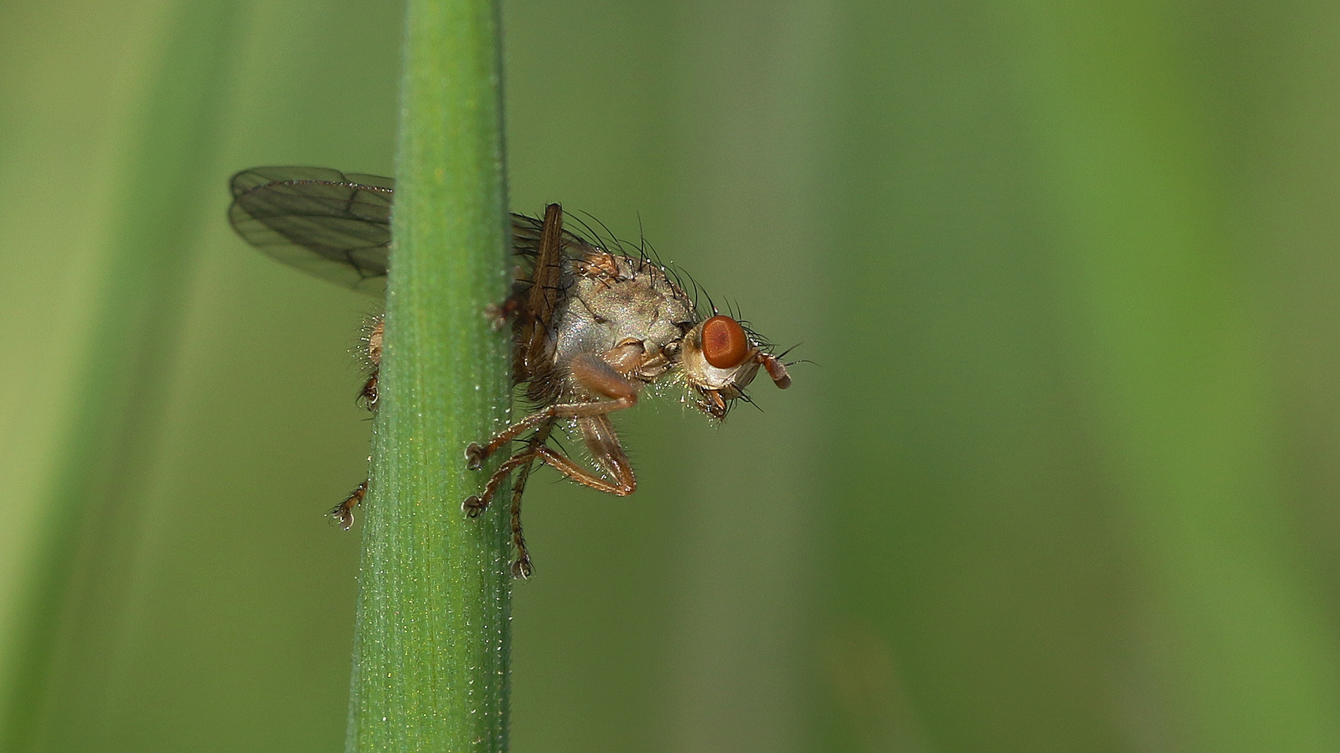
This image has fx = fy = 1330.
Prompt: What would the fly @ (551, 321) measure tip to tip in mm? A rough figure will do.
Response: 10 millimeters.

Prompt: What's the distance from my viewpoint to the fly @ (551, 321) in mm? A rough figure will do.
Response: 23 millimeters.

